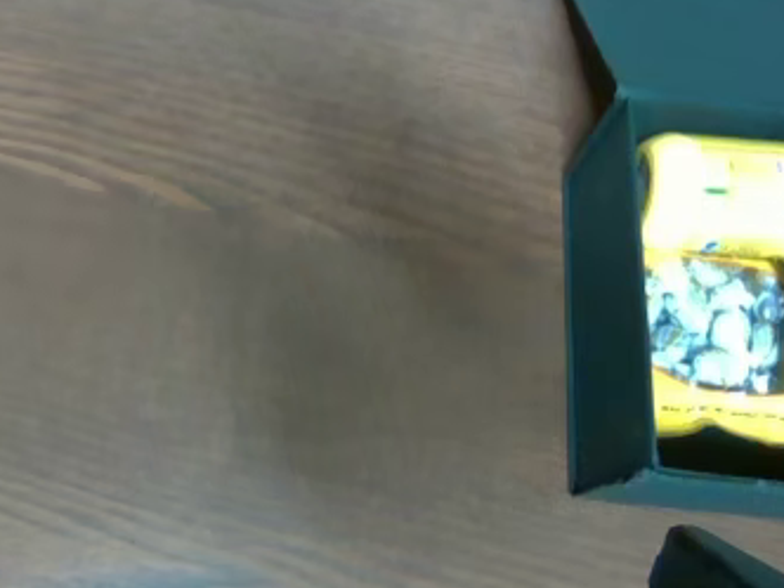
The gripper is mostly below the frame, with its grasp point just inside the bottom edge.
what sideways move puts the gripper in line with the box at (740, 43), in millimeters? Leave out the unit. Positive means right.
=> 247
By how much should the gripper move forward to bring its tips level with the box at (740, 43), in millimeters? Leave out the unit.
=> 368
